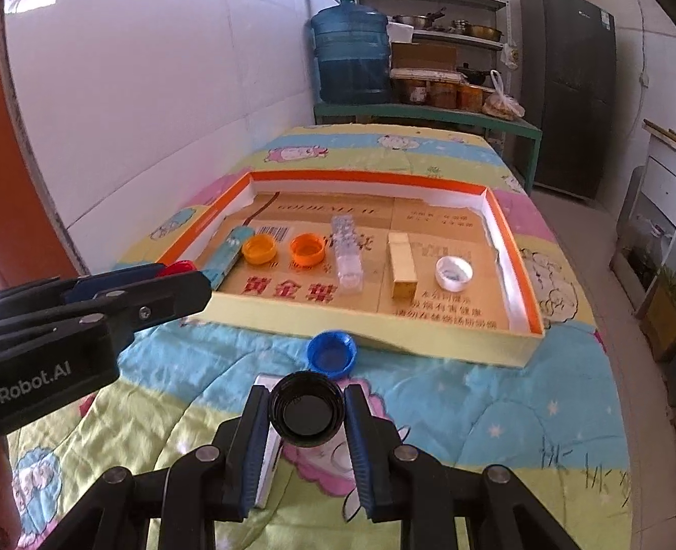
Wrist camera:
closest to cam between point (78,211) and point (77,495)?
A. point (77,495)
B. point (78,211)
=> A. point (77,495)
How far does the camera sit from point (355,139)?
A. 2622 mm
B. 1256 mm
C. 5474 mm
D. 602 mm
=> D. 602 mm
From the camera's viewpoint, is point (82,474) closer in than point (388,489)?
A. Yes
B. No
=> B. No
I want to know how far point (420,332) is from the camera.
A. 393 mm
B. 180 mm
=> B. 180 mm
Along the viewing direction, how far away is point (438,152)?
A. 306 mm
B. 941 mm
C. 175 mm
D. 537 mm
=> D. 537 mm
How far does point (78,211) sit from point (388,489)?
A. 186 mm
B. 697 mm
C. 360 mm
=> C. 360 mm
